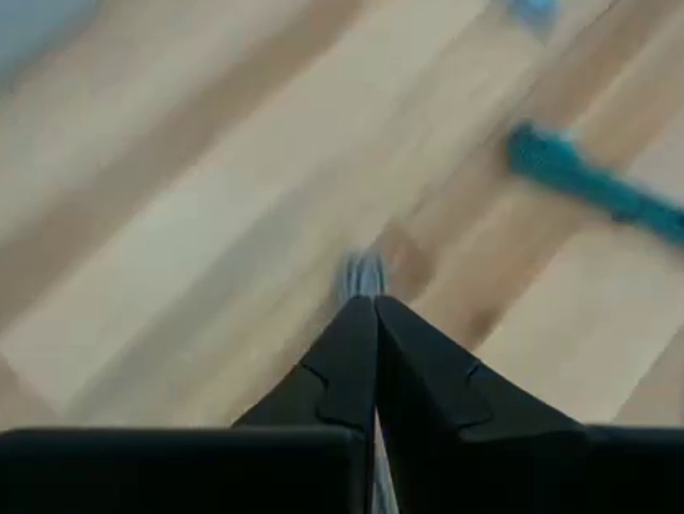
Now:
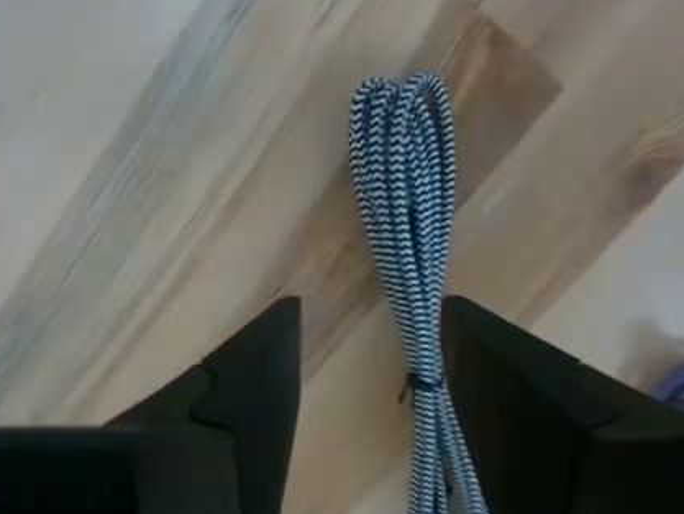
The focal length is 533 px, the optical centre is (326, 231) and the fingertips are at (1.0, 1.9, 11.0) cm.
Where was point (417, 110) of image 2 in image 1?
[372, 272]
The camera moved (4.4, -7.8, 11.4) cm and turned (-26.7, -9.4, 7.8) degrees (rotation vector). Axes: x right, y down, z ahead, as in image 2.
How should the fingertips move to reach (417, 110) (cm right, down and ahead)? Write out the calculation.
Same point in image 1: (372, 272)
Lens distortion: small
With the camera's turn undone = (372, 272) rotated by (26.7, 9.4, -7.8) degrees = (459, -5)
Disparity in y = -5 - 110 = -115 px
Pixels from centre = -5 - 231 = -236 px
Depth = (focal length * move down - pixels from centre * move ahead) / disparity = (533 * (-7.8) - (-236) * 11.4) / (-115) = (-4157.4 - (-2690.4)) / (-115) = -1467 / (-115) = 12.8 cm
Right of the camera = (x - centre x) * depth / focal length = (417 - 326) * 12.8 / 533 = 2.2 cm
Down from the camera = (y - centre y) * depth / focal length = (110 - 231) * 12.8 / 533 = -2.9 cm
Offset = (right, down, depth) - fingertips = (2.2, -2.9, 12.8) - (1.0, 1.9, 11.0) = (1.2, -4.8, 1.8) cm
Between the fingers? no
